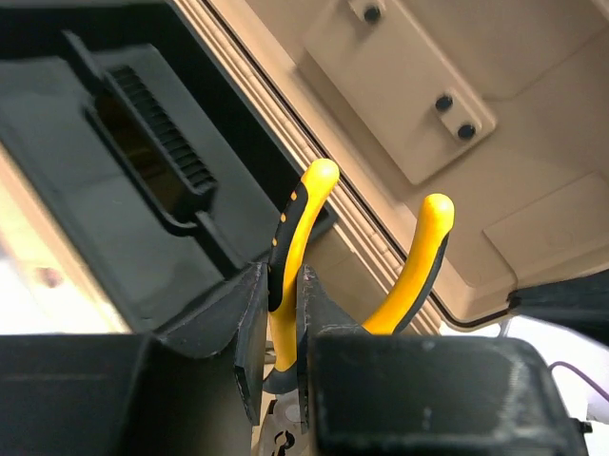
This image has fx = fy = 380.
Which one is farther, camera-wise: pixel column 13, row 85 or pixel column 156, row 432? pixel column 13, row 85
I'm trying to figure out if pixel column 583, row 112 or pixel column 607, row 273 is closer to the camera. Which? pixel column 607, row 273
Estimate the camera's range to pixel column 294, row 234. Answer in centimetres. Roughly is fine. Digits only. 14
